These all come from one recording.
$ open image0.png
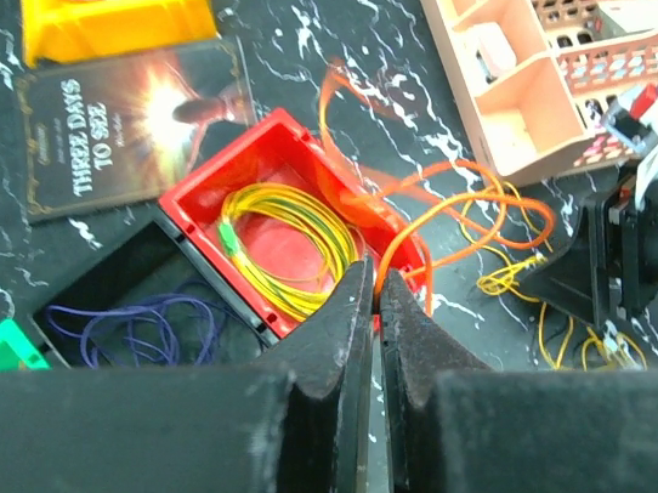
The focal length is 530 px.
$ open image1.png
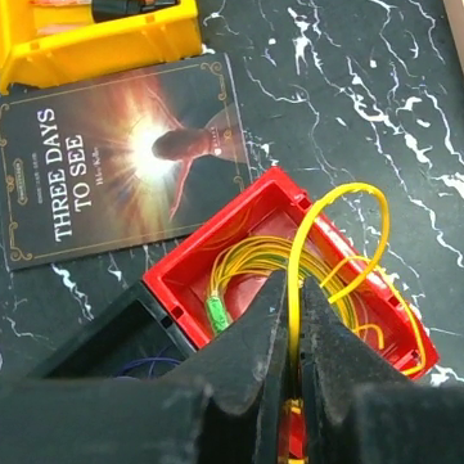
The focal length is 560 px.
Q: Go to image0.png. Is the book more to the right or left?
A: Left
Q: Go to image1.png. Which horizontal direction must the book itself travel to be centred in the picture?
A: Right
